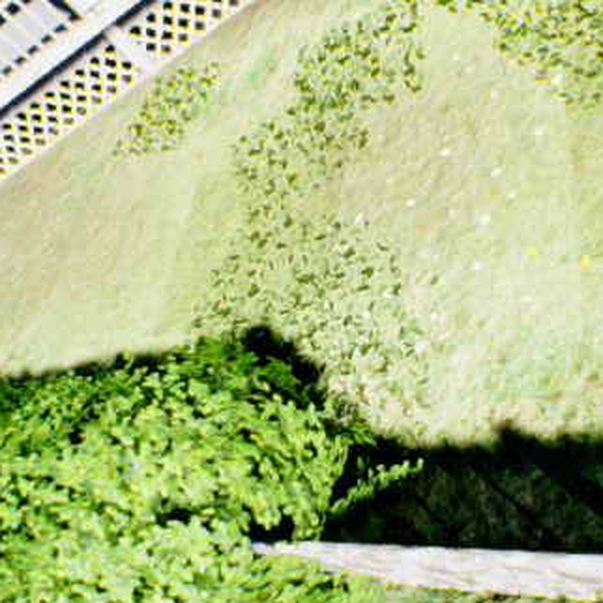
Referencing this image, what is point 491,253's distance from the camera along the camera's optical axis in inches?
167

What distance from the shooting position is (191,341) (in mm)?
5603

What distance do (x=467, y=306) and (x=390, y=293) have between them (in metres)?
0.63

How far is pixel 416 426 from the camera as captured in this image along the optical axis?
3.94 m

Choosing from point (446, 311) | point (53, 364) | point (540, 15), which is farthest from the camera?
point (53, 364)

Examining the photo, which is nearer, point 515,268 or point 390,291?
point 515,268

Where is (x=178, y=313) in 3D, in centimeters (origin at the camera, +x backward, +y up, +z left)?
(-597, -12, 116)

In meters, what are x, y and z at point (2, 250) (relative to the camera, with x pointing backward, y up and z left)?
(-8.97, 0.73, 4.19)

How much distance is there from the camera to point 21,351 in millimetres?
7296

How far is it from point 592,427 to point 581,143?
2.16 meters

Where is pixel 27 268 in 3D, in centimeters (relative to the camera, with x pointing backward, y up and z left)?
(-826, 43, 355)

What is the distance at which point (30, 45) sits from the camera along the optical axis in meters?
9.77

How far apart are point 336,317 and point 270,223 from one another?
1.53 m

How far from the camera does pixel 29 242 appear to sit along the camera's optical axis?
339 inches

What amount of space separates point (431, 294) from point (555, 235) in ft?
3.16

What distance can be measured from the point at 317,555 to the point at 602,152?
3358 mm

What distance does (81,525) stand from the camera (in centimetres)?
266

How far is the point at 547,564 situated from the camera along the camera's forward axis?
2.15m

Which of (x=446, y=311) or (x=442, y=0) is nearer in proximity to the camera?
(x=446, y=311)

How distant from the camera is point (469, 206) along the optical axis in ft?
15.0

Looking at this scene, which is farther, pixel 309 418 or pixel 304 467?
pixel 309 418

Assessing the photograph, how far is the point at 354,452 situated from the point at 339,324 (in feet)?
3.45

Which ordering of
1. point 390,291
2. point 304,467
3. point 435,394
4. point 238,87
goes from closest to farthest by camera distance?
point 304,467, point 435,394, point 390,291, point 238,87
